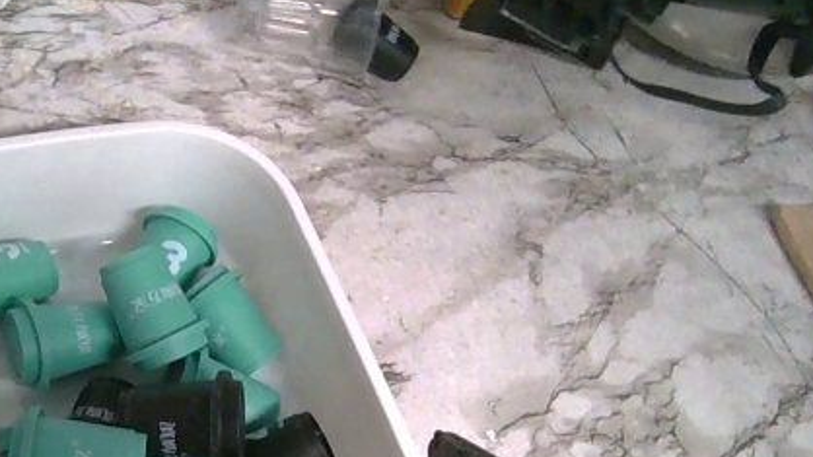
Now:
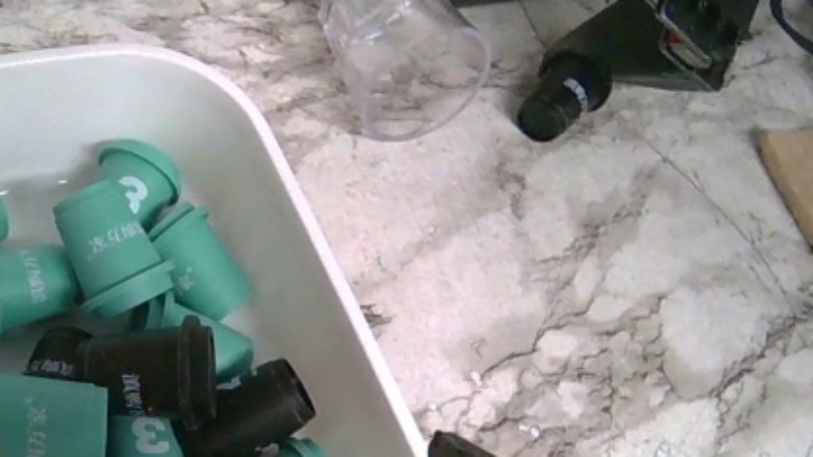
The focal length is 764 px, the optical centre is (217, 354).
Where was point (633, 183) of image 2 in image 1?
[648, 253]
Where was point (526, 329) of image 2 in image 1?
[541, 390]
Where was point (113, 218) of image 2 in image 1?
[155, 280]
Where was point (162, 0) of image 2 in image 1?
[204, 76]
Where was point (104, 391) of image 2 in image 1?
[143, 437]
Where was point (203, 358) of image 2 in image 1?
[233, 410]
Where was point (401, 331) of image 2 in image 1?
[420, 389]
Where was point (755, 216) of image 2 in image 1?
[768, 287]
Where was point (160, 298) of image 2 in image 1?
[195, 353]
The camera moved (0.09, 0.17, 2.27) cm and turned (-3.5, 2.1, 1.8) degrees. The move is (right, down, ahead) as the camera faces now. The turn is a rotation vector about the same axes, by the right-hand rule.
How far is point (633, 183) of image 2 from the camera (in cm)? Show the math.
Same point in image 1: (648, 253)
Lens distortion: small
Corrected for the turn = (648, 253) rotated by (3.5, -2.1, -1.8) degrees = (612, 195)
Disparity in x = 612 − 633 = -21 px
Pixels from centre = 612 − 217 = 395 px
Depth = (focal length × move right − pixels from centre × move ahead) / disparity = (764 × 0.09 − 395 × 2.27) / (-21) = (68.76 − 896.65) / (-21) = -827.89 / (-21) = 39.4 cm
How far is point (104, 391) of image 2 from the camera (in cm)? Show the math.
Same point in image 1: (143, 437)
Lens distortion: small
Corrected for the turn = (143, 437) rotated by (3.5, -2.1, -1.8) degrees = (117, 393)
Disparity in x = 117 − 104 = 13 px
Pixels from centre = 117 − 217 = -100 px
Depth = (focal length × move right − pixels from centre × move ahead) / disparity = (764 × 0.09 − (-100) × 2.27) / 13 = (68.76 − (-227)) / 13 = 295.76 / 13 = 22.8 cm
